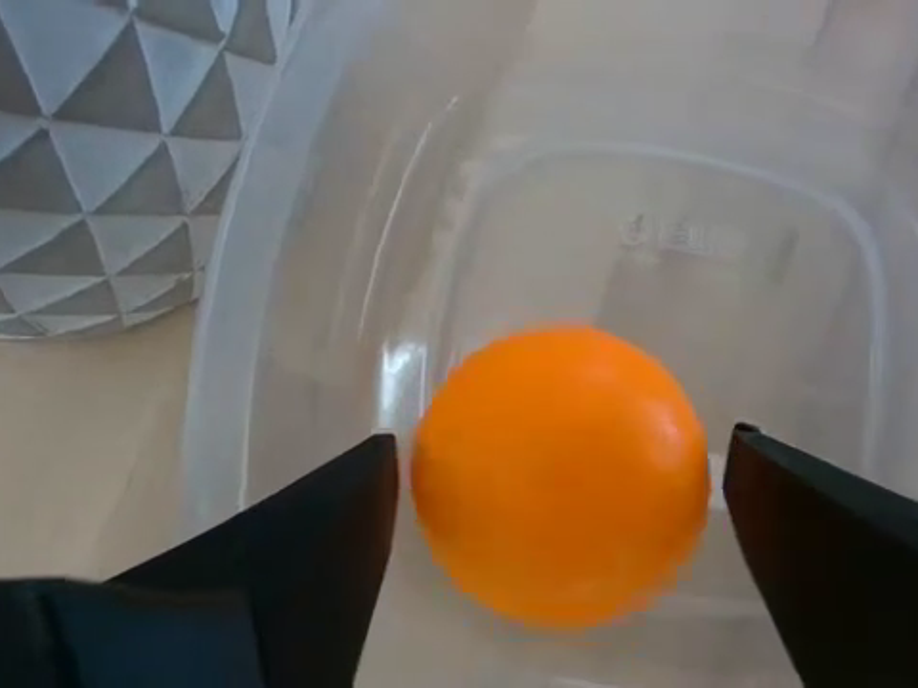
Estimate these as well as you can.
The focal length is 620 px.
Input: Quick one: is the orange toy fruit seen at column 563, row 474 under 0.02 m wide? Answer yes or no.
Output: No
